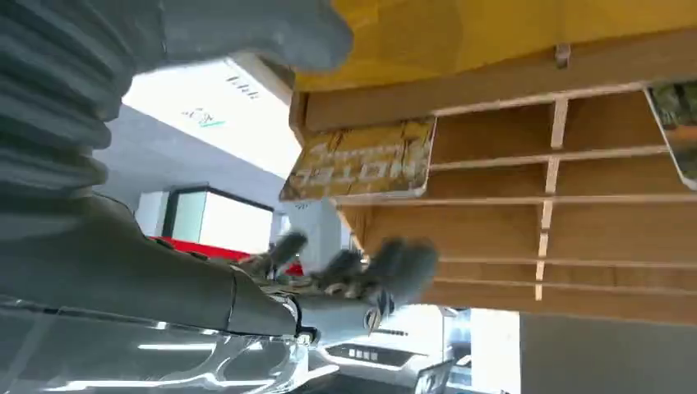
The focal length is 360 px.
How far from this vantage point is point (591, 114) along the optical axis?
138 millimetres

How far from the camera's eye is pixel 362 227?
0.223 meters

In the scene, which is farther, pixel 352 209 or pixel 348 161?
pixel 352 209

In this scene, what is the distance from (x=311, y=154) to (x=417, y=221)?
100 millimetres

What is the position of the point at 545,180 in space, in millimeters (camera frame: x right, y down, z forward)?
(86, -8, 154)

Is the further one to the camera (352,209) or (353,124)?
(352,209)

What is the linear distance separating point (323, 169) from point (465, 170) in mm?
76

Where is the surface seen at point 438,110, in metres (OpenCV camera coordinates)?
(0.034, -0.034, 0.134)

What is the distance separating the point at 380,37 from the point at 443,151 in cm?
5.6

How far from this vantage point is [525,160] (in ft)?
0.466

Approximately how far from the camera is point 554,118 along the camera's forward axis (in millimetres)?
128

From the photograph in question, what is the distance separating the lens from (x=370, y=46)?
151mm

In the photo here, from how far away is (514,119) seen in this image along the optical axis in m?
0.151

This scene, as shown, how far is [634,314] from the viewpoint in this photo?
8.29 inches

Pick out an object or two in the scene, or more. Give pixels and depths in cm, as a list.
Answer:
- yellow printed card (361, 167): 13.0 cm

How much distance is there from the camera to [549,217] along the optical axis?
165 millimetres
